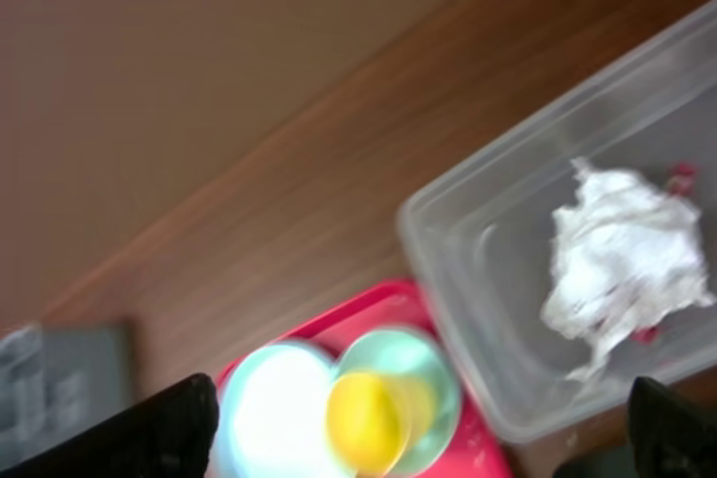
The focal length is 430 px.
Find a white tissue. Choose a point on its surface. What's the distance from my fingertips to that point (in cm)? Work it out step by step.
Where the fingertips would meet: at (420, 395), depth ≈ 9.5 cm
White tissue: at (630, 274), depth ≈ 31.2 cm
Forward = object depth − fingertip depth = 31.2 − 9.5 = 21.7 cm
Right of the fingertips ≈ 15.2 cm
Down from the fingertips ≈ -0.8 cm
Straight-line distance = √(forward² + right² + down²) = √(21.7² + 15.2² + (-0.8)²) = 26.5 cm
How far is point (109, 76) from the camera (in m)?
0.40
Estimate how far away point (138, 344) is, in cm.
57.8
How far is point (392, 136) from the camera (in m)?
0.48
